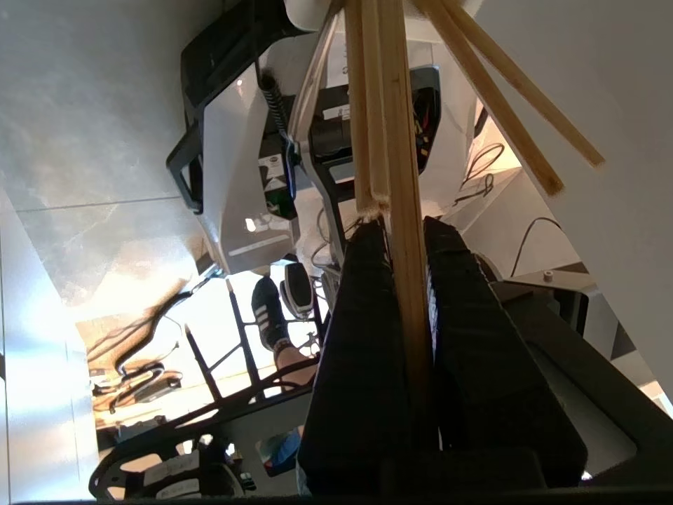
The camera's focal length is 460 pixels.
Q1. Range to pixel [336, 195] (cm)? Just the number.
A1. 83.2

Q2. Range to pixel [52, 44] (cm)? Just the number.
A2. 71.3

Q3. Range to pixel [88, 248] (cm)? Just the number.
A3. 116.3

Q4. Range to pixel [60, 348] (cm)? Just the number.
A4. 101.3

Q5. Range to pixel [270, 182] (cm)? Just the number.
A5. 83.2

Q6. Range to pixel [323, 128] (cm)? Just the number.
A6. 75.1

